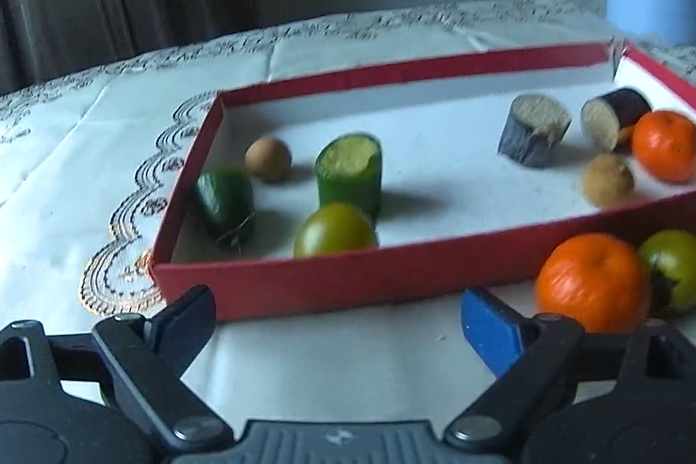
Query: Along the camera's depth axis, is the red tray at pixel (327, 276) closer or farther than the small brown fruit at pixel (268, 159)?
Result: Closer.
Query: Is the small brown fruit at pixel (268, 159) a place that the green-yellow fruit at pixel (335, 229) reaches by moving closer to the camera or farther from the camera?
Result: Farther.
Query: The green-yellow fruit at pixel (335, 229): which way does the dark green fruit at pixel (224, 199) have to move to get there, right or left?
Result: Right.
Query: Image-space vertical direction needed to move the orange at pixel (665, 145) onto the green-yellow fruit at pixel (335, 229): up or down?
Result: Down.
Query: Looking at this image, is the dark green fruit at pixel (224, 199) narrow enough for a gripper whose fingers open to 6 cm?
Result: Yes.
Query: The orange at pixel (665, 145) is the target. Which way does the small brown fruit at pixel (268, 159) have to move in the image to reach it, right or left?
Result: Right.
